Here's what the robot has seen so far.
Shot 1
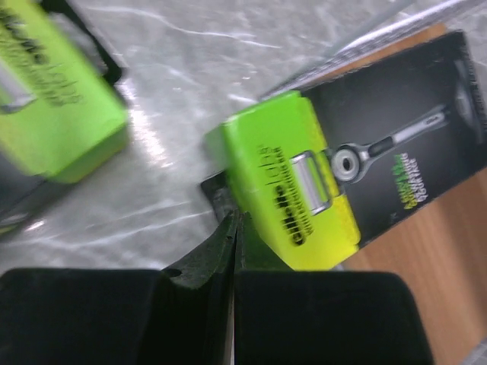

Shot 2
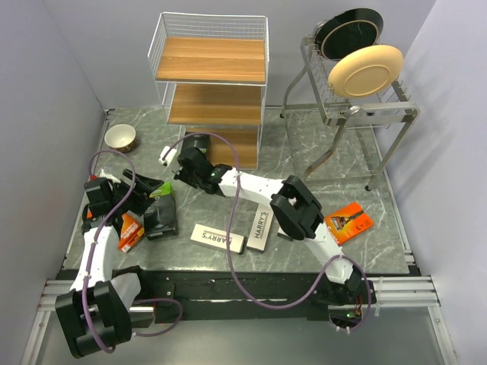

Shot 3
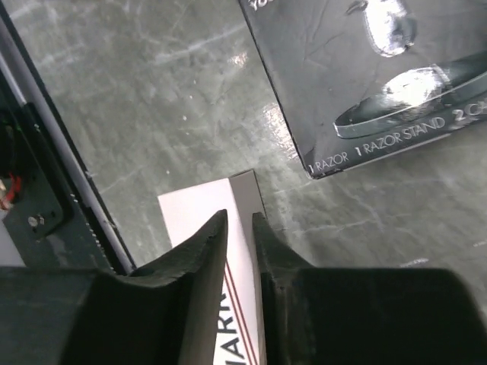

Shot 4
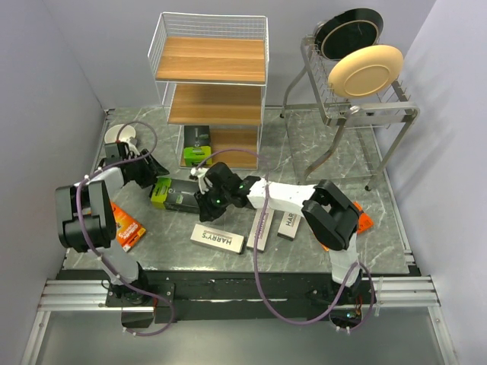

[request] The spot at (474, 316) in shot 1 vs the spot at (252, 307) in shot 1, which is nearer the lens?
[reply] the spot at (252, 307) in shot 1
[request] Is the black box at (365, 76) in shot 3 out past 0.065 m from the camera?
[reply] yep
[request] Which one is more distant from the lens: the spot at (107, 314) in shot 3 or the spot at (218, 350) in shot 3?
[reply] the spot at (218, 350) in shot 3
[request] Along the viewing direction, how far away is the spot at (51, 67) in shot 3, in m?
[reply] 0.266 m
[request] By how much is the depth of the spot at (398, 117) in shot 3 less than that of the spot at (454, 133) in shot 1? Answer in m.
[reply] 0.088 m
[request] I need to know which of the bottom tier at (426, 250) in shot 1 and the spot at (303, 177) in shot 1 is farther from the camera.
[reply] the bottom tier at (426, 250) in shot 1
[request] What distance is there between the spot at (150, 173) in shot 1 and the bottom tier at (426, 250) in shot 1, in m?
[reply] 0.242 m
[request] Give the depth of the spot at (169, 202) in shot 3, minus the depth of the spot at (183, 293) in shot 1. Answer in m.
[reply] 0.148 m
